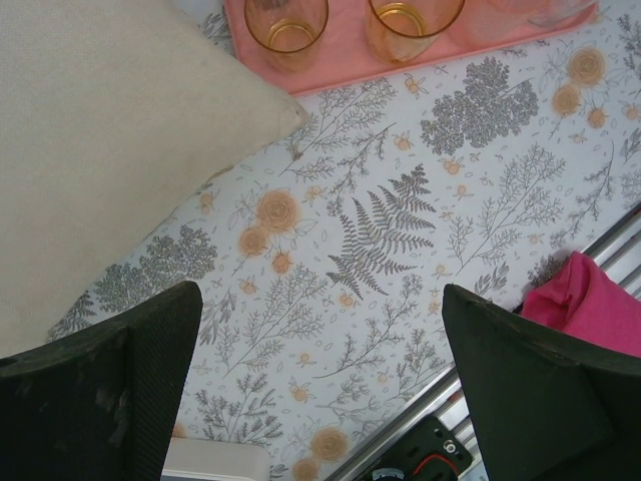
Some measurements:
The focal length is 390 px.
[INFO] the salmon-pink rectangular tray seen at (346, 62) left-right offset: 2.6 centimetres to the right
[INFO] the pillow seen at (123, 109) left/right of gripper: left
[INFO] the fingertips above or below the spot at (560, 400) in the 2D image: above
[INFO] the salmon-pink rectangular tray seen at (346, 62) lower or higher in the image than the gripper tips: higher
